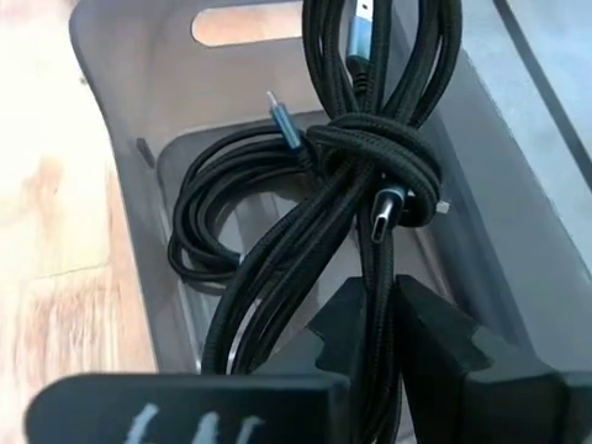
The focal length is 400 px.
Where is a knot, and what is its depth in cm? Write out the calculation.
Position in the image: (363, 137)
Edges: (329, 122), (439, 198)
Apparent size = √((439 - 329)² + (198 - 122)²) = 134 px
Physical size ≈ 3.4 cm
Distance = focal length · physical size / apparent size = 400 · 3.4 / 134 = 10.1 cm
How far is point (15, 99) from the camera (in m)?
0.20
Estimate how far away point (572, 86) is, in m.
1.63
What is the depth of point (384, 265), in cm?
9.6
